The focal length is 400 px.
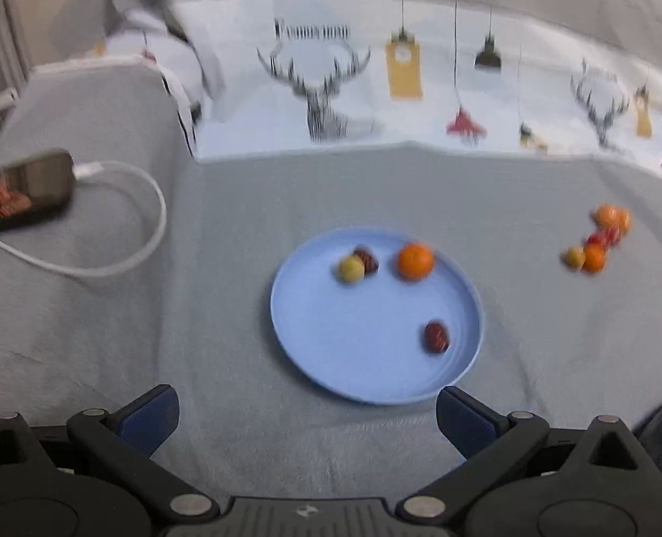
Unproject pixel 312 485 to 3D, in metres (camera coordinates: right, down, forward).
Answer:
(-0.013, 0.161, 0.264)

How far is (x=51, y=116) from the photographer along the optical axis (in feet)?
0.999

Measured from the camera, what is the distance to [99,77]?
0.362 meters

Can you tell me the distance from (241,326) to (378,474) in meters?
0.177

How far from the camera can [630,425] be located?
293mm

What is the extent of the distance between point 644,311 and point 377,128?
47.2 cm

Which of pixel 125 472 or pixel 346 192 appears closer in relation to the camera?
pixel 125 472

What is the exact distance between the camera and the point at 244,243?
429mm

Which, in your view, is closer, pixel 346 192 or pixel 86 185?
pixel 86 185

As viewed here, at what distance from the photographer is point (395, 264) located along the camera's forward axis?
41.0cm

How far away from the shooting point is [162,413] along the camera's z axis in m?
0.116

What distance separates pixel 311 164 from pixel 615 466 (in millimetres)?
515

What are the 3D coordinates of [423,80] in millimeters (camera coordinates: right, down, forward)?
(162, -326, 621)

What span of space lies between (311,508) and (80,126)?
36.9cm

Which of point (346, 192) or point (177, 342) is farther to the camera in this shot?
point (346, 192)

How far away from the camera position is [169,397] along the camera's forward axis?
0.122m

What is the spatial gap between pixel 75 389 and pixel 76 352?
2.4cm

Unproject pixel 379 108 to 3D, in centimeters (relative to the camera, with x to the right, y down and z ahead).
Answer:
(8.1, -26.4, 61.7)

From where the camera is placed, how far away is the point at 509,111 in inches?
25.66

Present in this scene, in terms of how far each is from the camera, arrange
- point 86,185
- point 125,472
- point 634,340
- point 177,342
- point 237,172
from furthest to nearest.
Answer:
point 237,172 > point 634,340 > point 177,342 > point 86,185 > point 125,472

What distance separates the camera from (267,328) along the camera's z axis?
354mm

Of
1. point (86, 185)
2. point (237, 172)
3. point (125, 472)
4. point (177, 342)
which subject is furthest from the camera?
point (237, 172)

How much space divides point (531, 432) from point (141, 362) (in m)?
0.267
